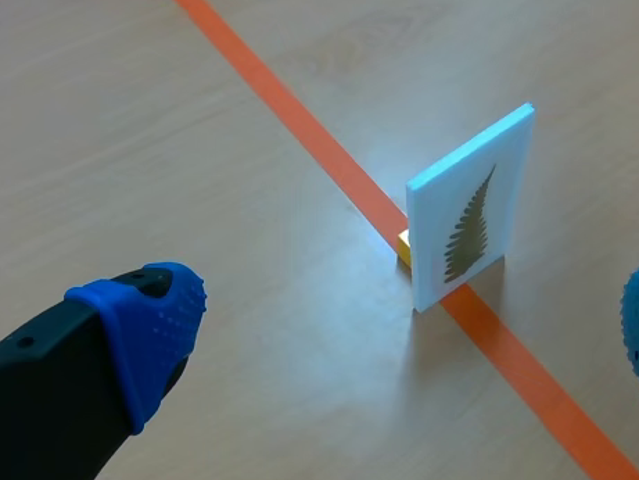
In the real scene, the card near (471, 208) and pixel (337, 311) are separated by 0.092 meters, point to point.
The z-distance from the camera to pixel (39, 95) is 0.397 meters.
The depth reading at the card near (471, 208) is 0.236 meters.
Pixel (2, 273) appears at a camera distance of 0.323 meters.
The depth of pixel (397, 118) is 0.350 meters.
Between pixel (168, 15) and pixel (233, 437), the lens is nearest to pixel (233, 437).
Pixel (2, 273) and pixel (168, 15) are 0.225 meters apart.
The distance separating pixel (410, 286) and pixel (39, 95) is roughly 0.293 meters.
